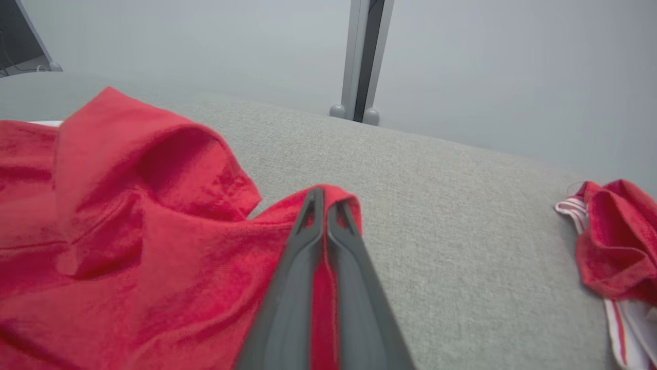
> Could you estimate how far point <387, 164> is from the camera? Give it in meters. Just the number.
0.250
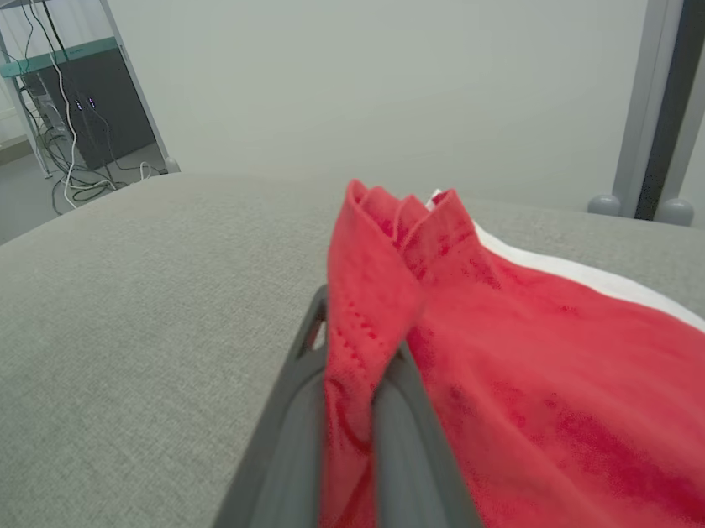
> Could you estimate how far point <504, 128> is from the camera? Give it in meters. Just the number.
0.638
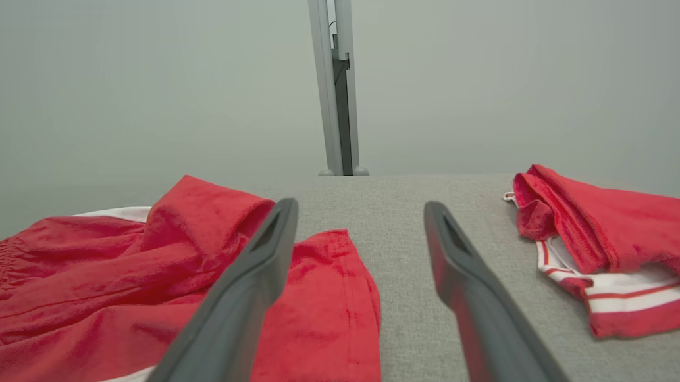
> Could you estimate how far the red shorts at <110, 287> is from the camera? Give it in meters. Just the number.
0.221
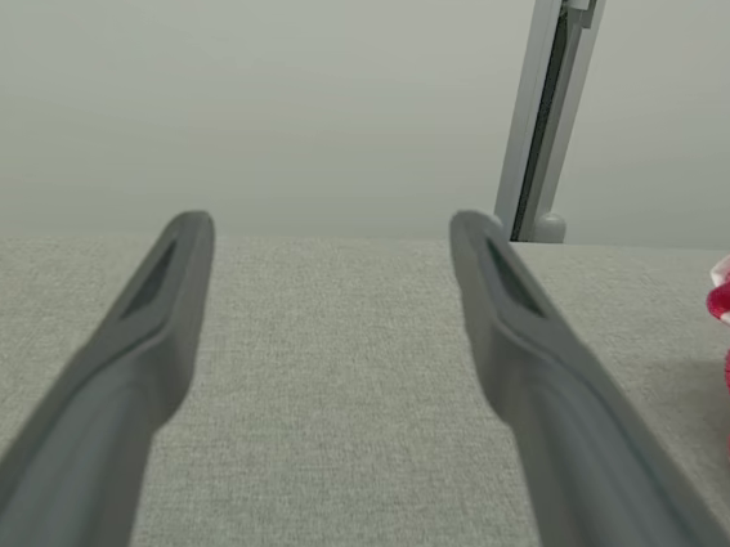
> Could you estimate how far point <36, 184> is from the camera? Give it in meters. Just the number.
0.744
